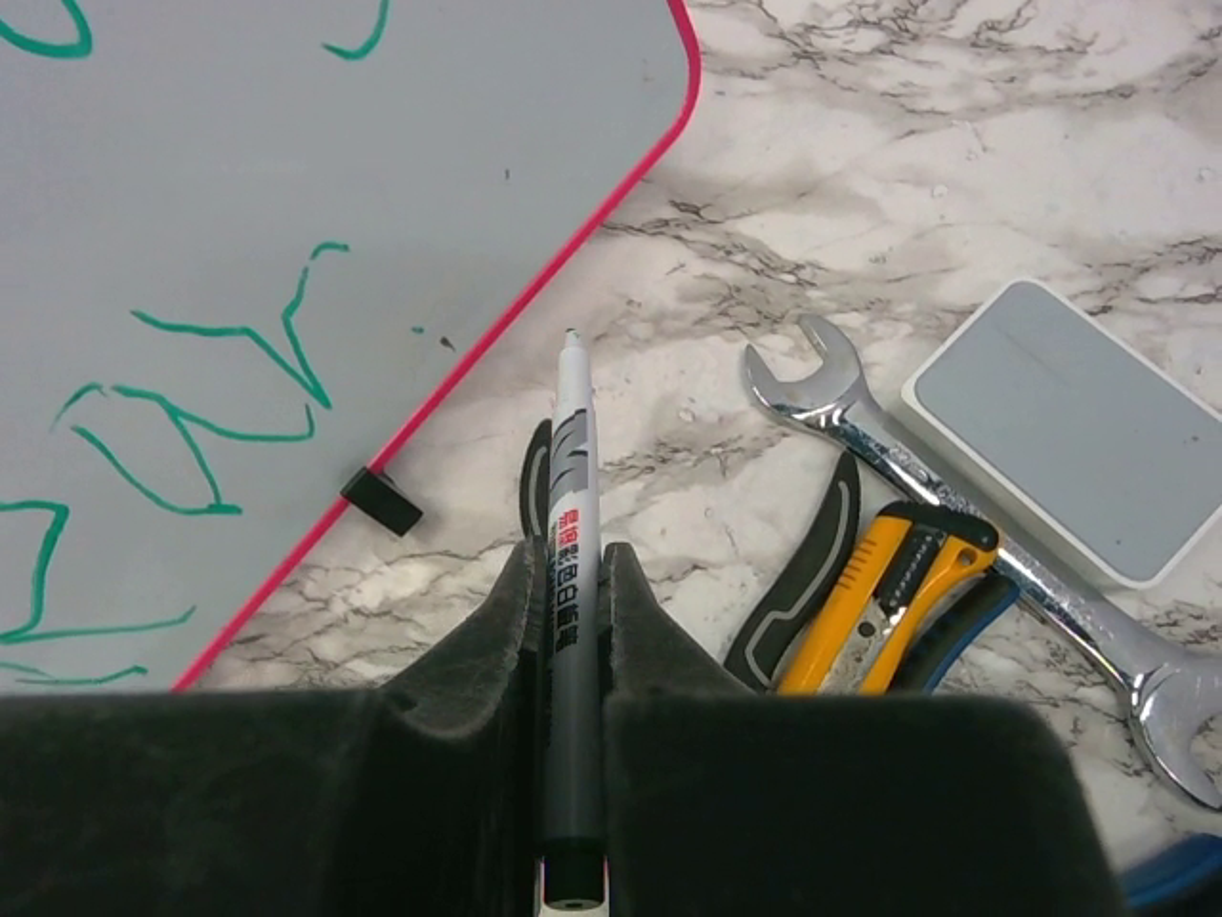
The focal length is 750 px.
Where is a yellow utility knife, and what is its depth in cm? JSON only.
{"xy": [919, 549], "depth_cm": 25.0}
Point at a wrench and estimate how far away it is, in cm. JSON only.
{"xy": [1169, 686], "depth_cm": 24.5}
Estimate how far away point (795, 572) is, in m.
0.266
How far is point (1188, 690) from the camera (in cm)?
24.4
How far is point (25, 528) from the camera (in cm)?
20.9
